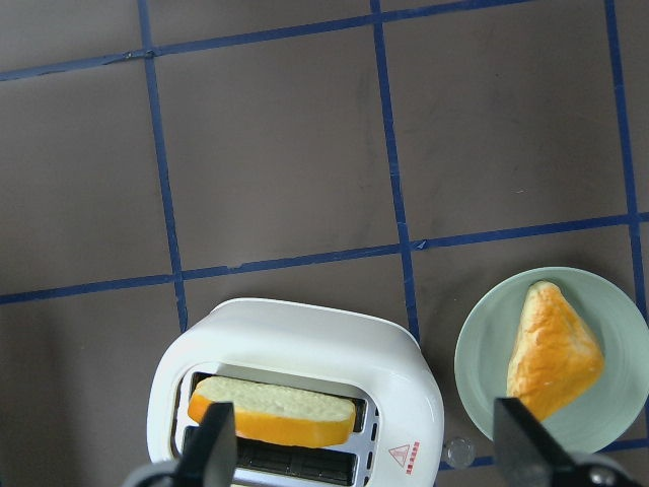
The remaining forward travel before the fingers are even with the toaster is 189 mm.
